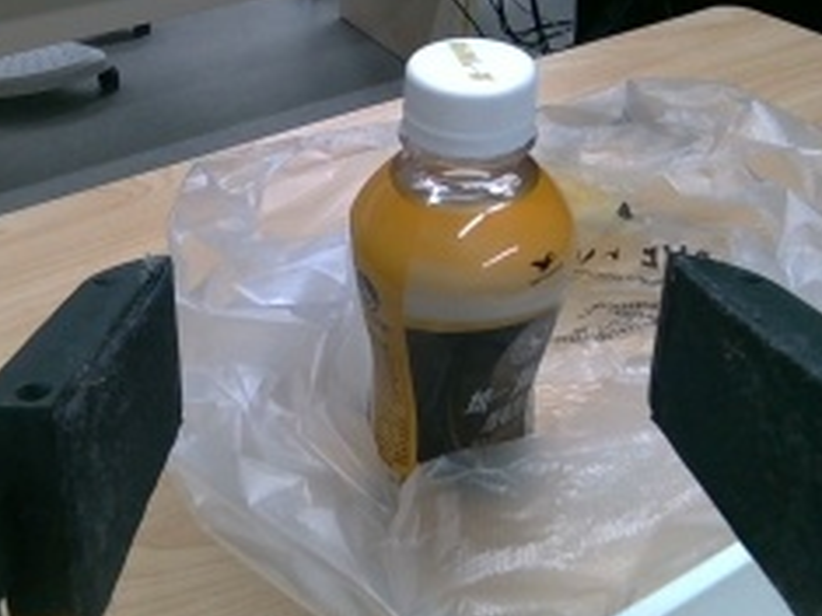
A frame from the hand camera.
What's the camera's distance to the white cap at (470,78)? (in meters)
0.165 m from the camera.
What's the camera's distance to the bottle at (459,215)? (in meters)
0.176 m from the camera.
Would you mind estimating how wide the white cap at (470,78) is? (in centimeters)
2.9 cm wide.
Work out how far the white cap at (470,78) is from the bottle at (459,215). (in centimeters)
Just about 3.1 cm.
